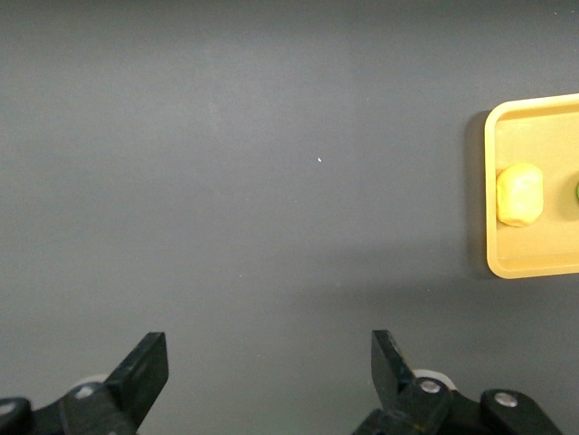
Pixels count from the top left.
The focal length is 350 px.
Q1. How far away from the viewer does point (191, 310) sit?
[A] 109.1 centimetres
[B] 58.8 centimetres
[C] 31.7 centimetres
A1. B

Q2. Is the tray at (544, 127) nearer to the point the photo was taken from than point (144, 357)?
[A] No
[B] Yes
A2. A

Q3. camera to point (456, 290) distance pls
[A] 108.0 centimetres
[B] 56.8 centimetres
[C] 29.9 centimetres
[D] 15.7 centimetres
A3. B

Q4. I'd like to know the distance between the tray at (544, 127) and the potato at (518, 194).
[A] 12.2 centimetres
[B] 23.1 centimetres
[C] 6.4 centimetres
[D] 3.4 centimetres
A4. A

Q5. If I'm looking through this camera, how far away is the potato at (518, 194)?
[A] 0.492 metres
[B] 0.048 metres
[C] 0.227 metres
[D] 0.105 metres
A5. A

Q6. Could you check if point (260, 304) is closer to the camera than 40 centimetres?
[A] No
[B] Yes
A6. A

